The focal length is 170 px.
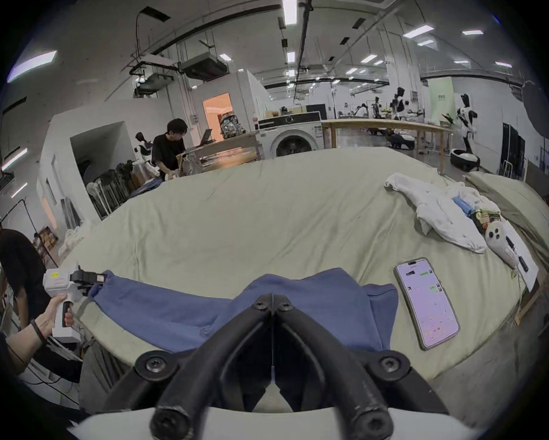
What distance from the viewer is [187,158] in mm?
1698

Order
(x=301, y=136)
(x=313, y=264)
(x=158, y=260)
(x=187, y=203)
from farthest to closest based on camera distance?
1. (x=301, y=136)
2. (x=187, y=203)
3. (x=158, y=260)
4. (x=313, y=264)

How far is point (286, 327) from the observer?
7.6 centimetres

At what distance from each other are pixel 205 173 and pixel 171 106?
619.2 cm

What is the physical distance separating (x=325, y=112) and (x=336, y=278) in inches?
332.48

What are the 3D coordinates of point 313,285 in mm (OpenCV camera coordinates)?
(57, 96, 232)

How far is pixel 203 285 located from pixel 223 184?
22.40 inches

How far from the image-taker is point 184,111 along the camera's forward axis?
472.0cm

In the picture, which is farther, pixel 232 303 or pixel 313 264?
pixel 313 264

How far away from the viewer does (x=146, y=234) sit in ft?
1.62

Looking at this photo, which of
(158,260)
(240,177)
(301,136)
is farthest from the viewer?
(301,136)

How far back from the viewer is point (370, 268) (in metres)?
0.25

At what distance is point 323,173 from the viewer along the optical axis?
650 mm

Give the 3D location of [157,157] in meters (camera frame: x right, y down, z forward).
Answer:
(-1.358, -0.726, 1.569)

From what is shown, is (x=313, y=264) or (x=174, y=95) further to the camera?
(x=174, y=95)

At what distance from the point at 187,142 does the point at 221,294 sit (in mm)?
6568

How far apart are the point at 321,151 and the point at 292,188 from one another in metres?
0.57

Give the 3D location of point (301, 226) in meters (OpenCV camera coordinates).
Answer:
(0.064, 0.014, 0.390)

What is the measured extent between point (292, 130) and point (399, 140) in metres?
3.35

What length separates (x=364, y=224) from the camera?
34.4cm

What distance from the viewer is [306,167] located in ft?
2.46

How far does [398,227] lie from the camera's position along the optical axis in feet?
1.01

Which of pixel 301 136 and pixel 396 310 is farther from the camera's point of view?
pixel 301 136
